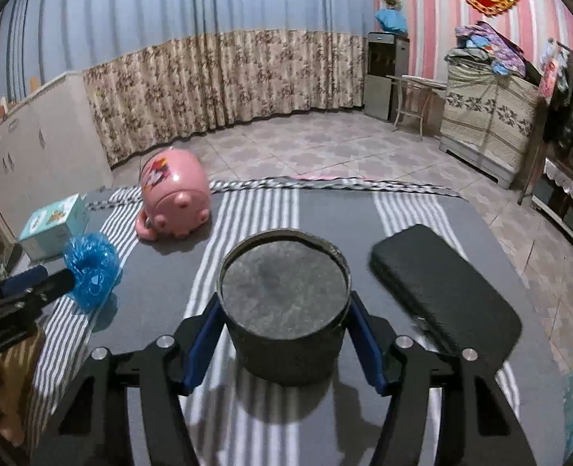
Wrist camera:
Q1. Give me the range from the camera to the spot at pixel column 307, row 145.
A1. 166.6 cm.

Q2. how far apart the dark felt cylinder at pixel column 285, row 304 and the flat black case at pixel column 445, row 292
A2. 14.1 cm.

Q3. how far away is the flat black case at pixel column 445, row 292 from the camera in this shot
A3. 15.6 cm.

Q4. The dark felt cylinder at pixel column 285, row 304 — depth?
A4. 9.6 cm.

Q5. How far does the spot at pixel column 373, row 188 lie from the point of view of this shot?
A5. 28.5 cm.

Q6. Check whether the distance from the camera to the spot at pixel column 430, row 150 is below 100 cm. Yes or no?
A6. No.

